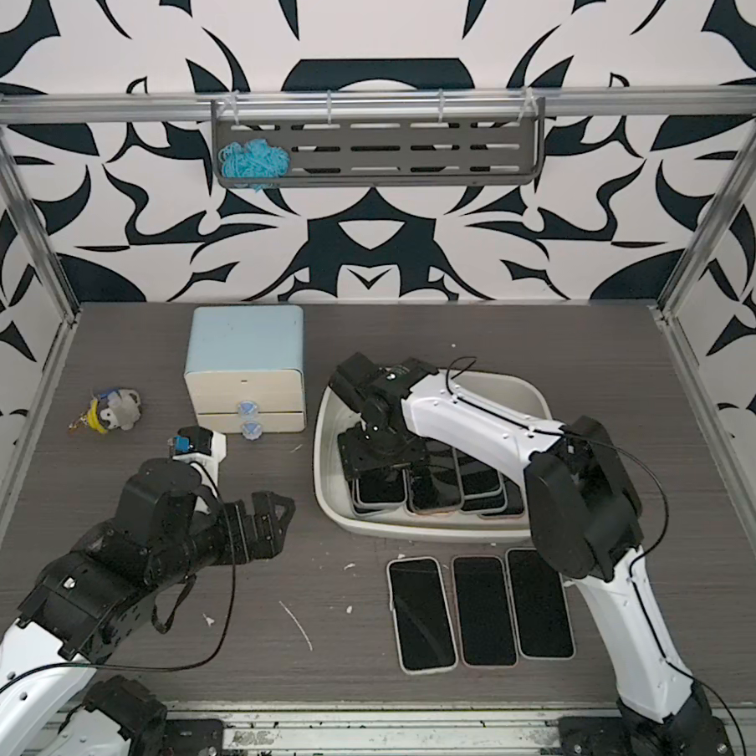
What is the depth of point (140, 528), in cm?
53.7
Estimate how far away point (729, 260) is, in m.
1.088
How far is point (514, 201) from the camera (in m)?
1.100
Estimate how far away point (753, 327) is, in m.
1.030
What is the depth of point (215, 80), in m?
0.924
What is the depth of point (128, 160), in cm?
102.4
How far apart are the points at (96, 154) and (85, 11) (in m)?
0.221
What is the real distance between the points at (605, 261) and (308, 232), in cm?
55.9
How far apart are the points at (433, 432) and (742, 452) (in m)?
0.689
